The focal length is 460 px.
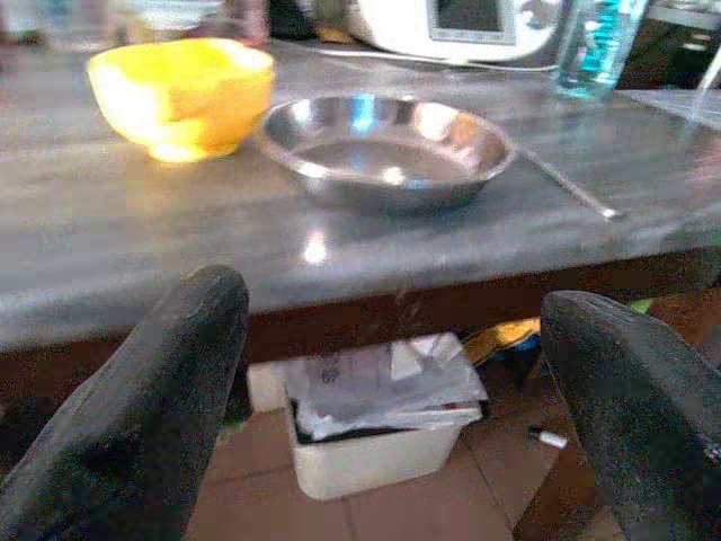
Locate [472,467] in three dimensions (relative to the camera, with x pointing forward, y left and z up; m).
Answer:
(0.929, -0.219, -0.413)

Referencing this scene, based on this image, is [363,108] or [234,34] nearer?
[363,108]

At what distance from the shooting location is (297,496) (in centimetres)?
85.9

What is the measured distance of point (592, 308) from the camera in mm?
89

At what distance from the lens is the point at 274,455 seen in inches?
36.13

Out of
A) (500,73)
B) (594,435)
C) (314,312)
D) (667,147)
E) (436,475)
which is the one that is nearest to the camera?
(594,435)

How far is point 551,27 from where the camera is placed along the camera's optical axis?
614mm

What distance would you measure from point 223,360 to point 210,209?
192 mm

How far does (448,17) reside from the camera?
0.591 m

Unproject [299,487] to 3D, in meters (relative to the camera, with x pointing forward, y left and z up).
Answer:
(0.872, 0.128, -0.427)

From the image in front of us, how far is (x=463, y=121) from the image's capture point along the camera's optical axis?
1.092ft

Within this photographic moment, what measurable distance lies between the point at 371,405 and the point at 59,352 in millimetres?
586

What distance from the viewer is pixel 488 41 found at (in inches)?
23.58

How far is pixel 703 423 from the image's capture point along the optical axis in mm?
60

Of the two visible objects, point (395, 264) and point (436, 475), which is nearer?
point (395, 264)

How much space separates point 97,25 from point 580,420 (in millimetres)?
657

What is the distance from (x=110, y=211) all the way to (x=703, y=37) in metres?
0.835

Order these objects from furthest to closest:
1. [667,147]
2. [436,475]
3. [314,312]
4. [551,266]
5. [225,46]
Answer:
[436,475]
[667,147]
[225,46]
[551,266]
[314,312]

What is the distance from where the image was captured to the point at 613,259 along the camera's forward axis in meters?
0.273

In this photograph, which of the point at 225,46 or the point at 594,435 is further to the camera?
the point at 225,46

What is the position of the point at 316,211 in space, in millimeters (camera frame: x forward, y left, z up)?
(267, 29, 32)

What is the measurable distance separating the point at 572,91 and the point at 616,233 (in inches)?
13.46

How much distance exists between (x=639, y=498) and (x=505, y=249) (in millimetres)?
193
